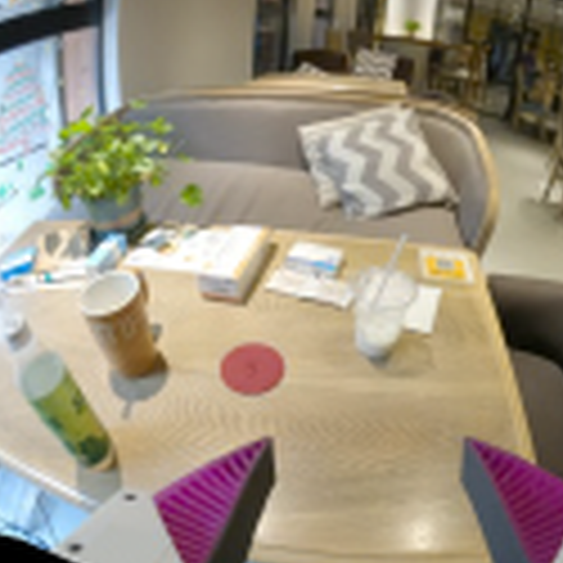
What distance separates the small red coaster near x=254, y=367 from the camera? Answer in inches. Round it. Number only.
21
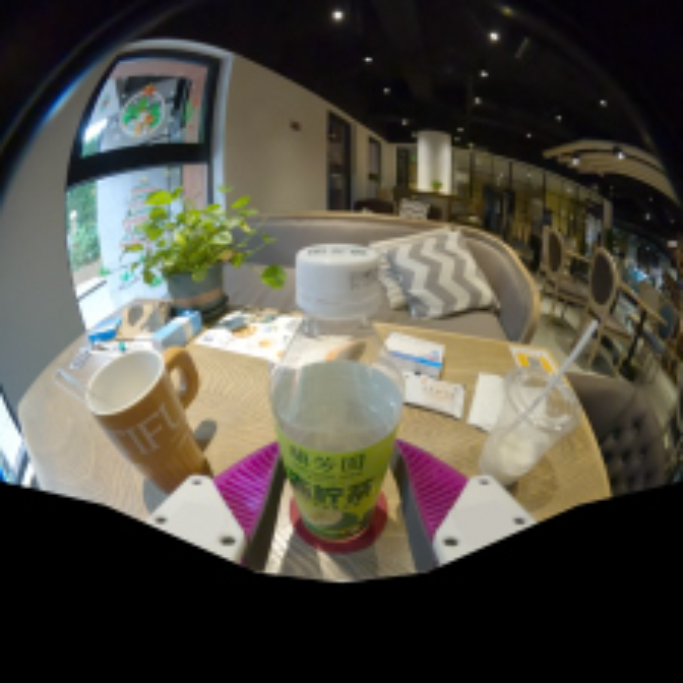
What distance separates the mug near x=141, y=410 from the camera? Answer in inches. Round it. Number only.
6
